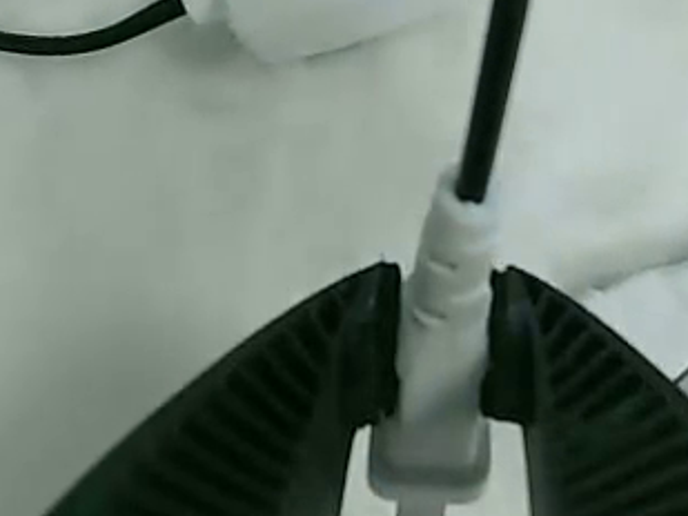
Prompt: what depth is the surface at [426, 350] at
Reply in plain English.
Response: It's about 12.6 centimetres away.

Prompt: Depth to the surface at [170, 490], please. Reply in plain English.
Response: Maybe 9.6 centimetres.

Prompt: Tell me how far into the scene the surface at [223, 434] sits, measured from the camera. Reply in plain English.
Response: Somewhere near 10.4 centimetres.

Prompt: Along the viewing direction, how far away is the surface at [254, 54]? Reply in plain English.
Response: 19.0 centimetres.

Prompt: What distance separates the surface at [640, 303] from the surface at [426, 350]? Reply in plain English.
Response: The distance is about 6.6 centimetres.

